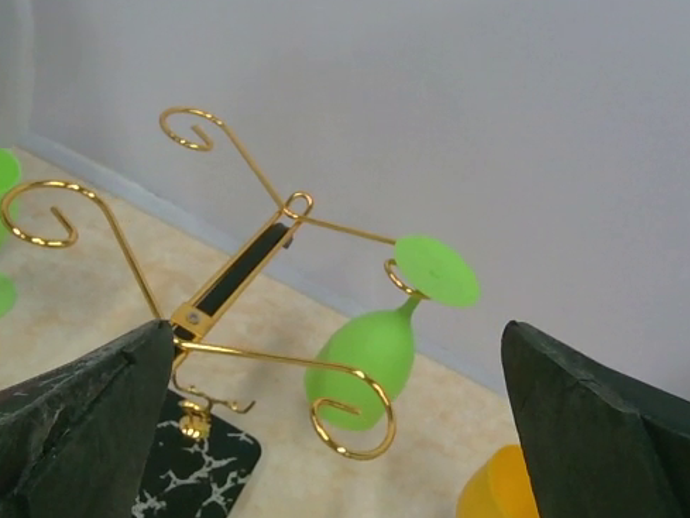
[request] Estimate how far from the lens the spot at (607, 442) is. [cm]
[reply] 9 cm
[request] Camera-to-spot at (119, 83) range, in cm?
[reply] 69 cm
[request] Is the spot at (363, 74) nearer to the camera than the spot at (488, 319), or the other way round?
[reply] the spot at (363, 74)
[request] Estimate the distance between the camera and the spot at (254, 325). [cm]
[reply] 69 cm
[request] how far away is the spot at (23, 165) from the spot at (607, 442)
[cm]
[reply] 81 cm
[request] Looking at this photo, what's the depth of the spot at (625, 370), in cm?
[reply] 72 cm
